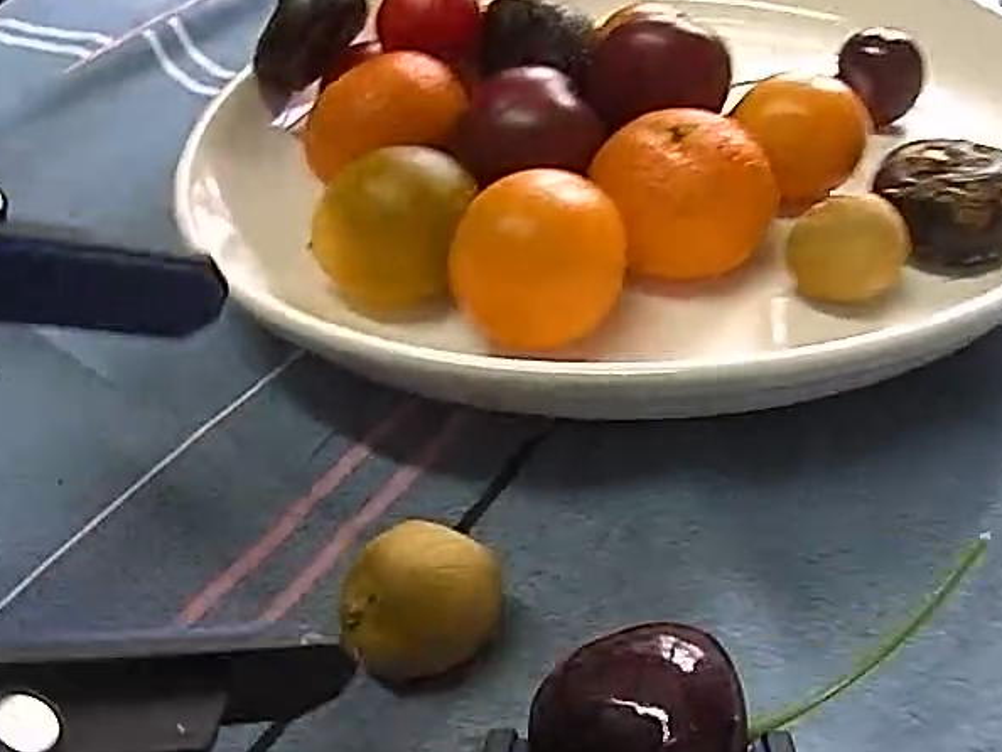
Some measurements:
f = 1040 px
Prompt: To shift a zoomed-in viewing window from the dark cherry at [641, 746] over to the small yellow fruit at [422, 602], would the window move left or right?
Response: left

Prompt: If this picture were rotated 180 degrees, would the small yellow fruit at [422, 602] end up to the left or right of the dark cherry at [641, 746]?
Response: right

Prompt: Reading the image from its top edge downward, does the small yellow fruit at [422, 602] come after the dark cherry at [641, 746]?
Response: no

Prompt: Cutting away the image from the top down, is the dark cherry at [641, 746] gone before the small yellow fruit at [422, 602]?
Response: no

